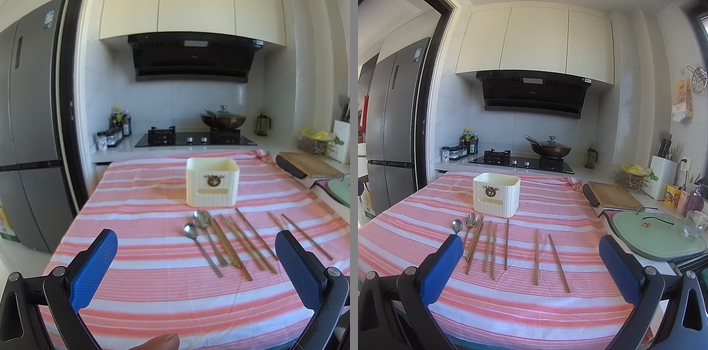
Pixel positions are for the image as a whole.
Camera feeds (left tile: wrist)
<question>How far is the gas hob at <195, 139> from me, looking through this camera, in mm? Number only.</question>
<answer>1226</answer>
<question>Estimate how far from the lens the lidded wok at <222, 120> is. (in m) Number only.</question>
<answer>1.112</answer>
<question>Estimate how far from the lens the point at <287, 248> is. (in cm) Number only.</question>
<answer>8.3</answer>
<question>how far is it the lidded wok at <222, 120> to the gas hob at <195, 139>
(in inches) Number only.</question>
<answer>8.8</answer>
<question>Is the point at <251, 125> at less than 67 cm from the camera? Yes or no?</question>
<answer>no</answer>
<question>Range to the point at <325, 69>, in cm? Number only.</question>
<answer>77.1</answer>
